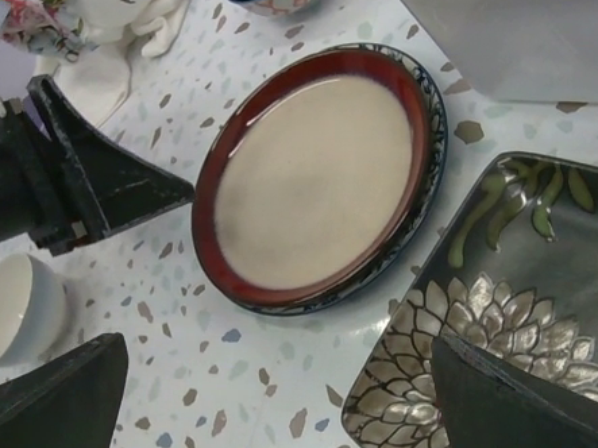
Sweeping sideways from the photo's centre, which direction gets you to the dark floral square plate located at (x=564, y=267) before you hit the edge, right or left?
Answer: Right
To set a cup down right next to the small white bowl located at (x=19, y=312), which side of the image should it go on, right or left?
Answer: Left
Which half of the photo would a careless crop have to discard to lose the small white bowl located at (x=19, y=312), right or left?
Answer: Left
